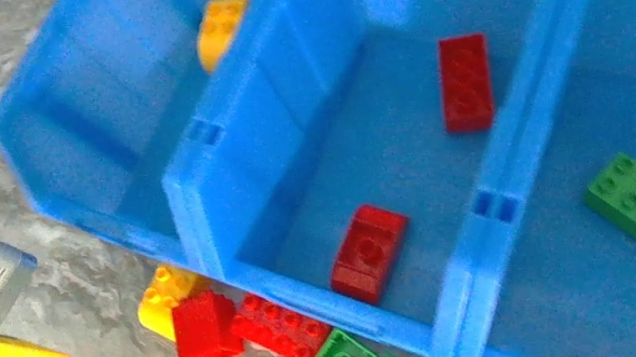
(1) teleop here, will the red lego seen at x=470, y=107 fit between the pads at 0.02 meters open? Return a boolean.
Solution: false
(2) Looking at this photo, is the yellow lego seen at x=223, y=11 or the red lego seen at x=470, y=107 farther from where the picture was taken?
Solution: The yellow lego, by depth.
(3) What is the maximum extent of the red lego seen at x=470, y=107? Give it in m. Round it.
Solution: Maybe 0.07 meters.
